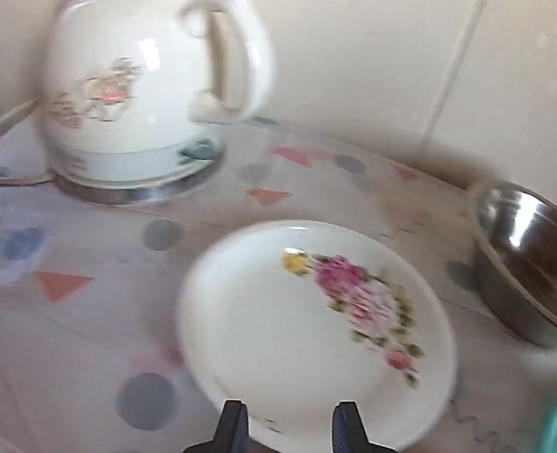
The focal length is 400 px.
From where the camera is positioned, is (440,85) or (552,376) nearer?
(552,376)

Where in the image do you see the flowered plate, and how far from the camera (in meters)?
[317,334], 0.226 meters

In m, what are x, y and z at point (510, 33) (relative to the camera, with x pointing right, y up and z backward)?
(0.208, 0.191, -0.298)

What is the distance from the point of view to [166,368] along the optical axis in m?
0.193

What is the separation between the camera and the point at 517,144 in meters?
0.362

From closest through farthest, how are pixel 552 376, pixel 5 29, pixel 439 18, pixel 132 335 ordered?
pixel 132 335 < pixel 552 376 < pixel 439 18 < pixel 5 29

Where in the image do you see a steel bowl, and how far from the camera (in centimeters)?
(545, 272), 31.4 centimeters

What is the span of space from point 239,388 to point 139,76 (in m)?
0.195

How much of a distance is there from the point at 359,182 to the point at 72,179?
0.793 ft

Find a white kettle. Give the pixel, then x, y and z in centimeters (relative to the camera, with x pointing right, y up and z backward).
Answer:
[154,72], at (-7.8, 10.1, -23.5)

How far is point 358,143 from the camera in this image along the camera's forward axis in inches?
16.08

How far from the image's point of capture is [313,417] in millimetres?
186

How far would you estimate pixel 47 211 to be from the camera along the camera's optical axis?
266 mm

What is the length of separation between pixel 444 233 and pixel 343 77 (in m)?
0.173

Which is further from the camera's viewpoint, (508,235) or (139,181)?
(508,235)

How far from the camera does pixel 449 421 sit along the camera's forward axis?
0.194 metres

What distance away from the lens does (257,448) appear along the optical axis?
0.169 m

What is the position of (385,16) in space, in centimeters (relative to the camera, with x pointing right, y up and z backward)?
(9.3, 19.5, -32.1)

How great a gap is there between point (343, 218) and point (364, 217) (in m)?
0.020

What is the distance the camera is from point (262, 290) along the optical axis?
244 millimetres
